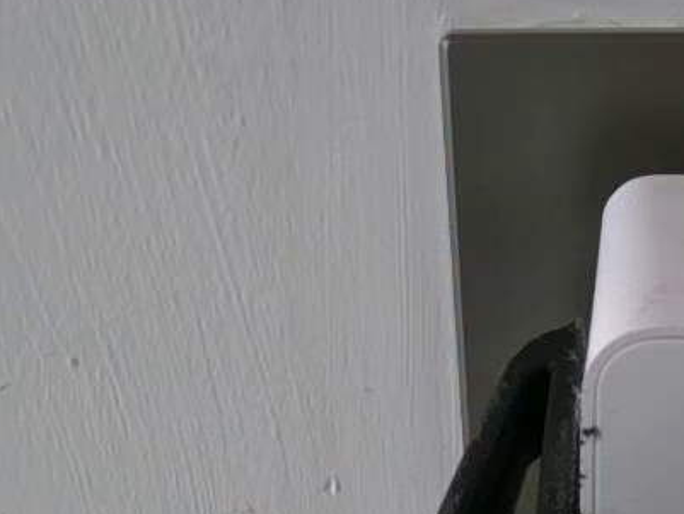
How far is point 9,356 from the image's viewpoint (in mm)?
162

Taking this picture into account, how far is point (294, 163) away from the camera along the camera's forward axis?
0.488ft

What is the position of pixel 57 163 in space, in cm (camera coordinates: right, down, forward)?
(-3.4, -1.1, 15.2)

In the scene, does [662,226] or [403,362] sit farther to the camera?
[403,362]

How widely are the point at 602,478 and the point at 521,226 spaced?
0.171 ft

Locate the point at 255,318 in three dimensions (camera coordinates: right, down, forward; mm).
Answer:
(-11, 8, 156)

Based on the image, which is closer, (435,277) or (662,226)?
(662,226)

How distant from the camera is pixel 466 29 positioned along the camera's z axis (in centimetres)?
13.6

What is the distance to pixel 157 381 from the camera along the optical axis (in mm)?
161

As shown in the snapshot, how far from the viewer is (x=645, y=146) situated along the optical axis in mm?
134

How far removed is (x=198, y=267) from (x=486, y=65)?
0.155 feet

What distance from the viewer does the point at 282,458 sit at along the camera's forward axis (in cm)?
16.3

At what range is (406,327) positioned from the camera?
154mm

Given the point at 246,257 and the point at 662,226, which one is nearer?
the point at 662,226

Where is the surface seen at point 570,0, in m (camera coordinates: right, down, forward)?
(0.028, -0.031, 0.137)

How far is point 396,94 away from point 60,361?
58mm

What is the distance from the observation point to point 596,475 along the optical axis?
0.092 metres

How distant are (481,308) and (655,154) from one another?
0.029 m

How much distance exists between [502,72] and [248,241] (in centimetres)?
4.1

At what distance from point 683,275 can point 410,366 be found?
62 mm

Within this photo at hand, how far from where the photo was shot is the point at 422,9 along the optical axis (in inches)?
5.53
